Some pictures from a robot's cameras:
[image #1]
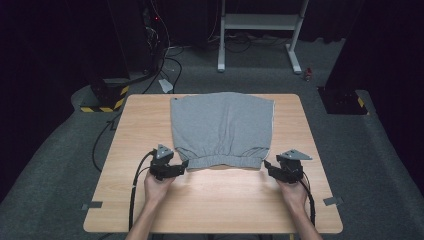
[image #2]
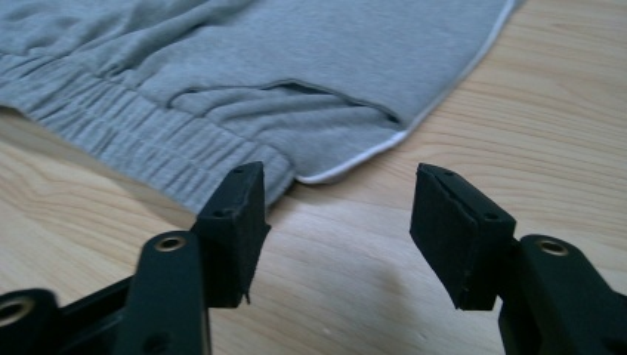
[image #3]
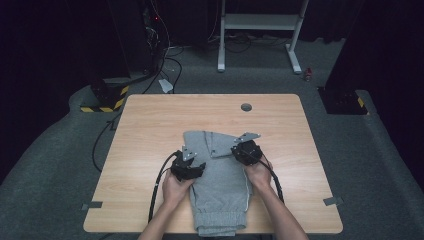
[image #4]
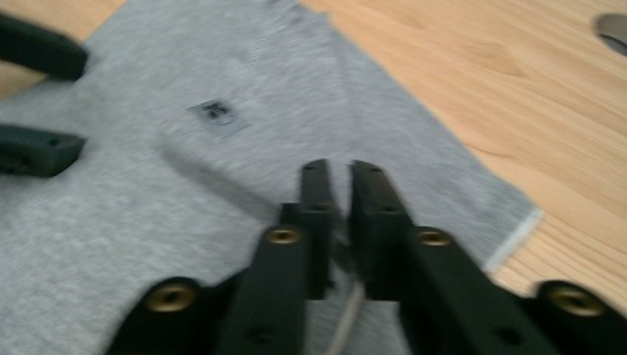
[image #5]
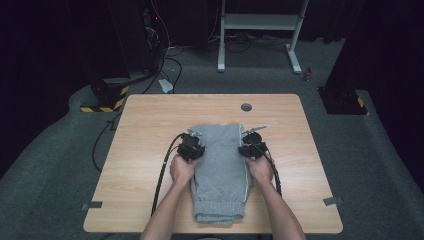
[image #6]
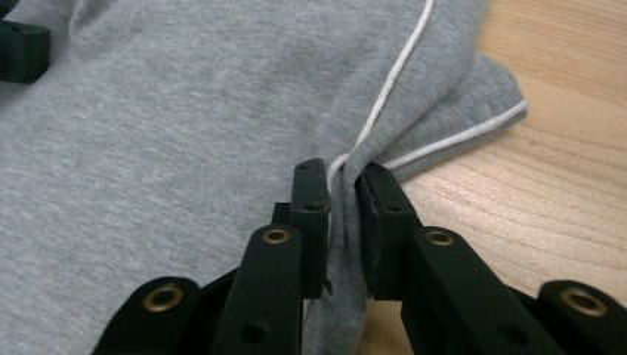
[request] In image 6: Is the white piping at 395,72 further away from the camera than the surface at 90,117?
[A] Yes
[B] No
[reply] [B]
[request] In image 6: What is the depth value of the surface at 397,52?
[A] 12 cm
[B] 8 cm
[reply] [A]
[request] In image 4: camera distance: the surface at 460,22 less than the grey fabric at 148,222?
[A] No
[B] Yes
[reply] [A]
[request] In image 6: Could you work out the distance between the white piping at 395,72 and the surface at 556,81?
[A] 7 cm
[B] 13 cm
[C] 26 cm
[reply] [A]
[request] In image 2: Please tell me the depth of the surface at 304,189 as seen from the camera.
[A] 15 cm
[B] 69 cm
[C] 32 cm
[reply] [A]
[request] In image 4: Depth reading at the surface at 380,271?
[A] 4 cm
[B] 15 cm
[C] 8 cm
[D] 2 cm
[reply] [C]
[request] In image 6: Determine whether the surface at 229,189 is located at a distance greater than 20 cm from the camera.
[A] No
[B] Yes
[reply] [A]
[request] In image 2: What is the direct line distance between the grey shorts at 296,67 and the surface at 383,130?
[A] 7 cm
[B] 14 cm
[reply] [A]
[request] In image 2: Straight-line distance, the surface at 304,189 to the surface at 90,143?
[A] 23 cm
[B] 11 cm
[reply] [B]
